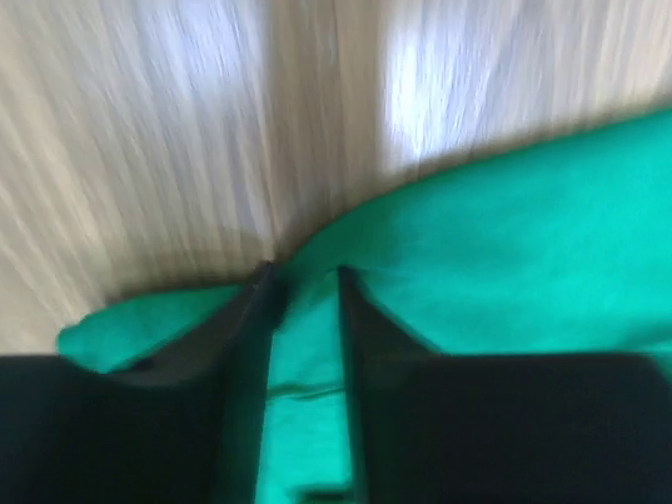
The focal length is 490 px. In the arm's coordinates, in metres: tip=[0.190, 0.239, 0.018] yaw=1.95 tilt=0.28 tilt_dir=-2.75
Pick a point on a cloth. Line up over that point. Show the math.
Cloth: at (577, 241)
Going straight down, the gripper lands at: (303, 271)
Offset right in the image ≈ 0.079 m
Offset up in the image ≈ 0.012 m
Image right, in the arm's axes = (cos(yaw), sin(yaw)) = (cos(1.95), sin(1.95)) = (-0.370, 0.929)
Image up, in the arm's axes = (-sin(yaw), cos(yaw)) = (-0.929, -0.370)
Move = offset right × image right + offset up × image up = 0.079 × (-0.370, 0.929) + 0.012 × (-0.929, -0.370) = (-0.040, 0.069) m
Target = tip + move = (0.190, 0.239) + (-0.040, 0.069) = (0.150, 0.308) m
Length of the move = √((-0.040)² + 0.069²) = 0.080 m
Already lined up (within 0.02 m)? 0.080 ≥ 0.02, so no
